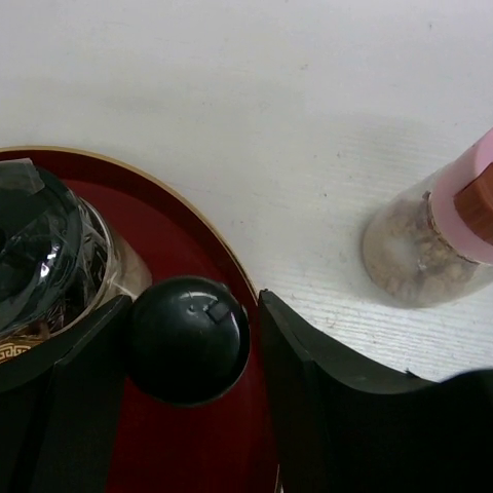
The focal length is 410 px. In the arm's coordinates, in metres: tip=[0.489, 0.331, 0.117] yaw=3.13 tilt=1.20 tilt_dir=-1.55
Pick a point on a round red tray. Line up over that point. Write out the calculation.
Round red tray: pixel (214, 447)
Spot straight below the gripper: (194, 302)
Error right in the picture ≈ 0.000 m
Error up in the picture ≈ -0.060 m
Picture right, in the arm's axes = (cos(yaw), sin(yaw)) = (cos(3.13), sin(3.13)) = (-1.000, 0.012)
Picture up, in the arm's axes = (-sin(yaw), cos(yaw)) = (-0.012, -1.000)
Move = error right * picture right + error up * picture up = 0.000 * (-1.000, 0.012) + (-0.060) * (-0.012, -1.000) = (0.001, 0.060) m
Goal = tip + move = (0.489, 0.331) + (0.001, 0.060) = (0.490, 0.391) m
Distance to move = sqrt(0.001^2 + 0.060^2) = 0.060 m
Lined up to begin with (within 0.02 m)? 0.060 >= 0.02, so no
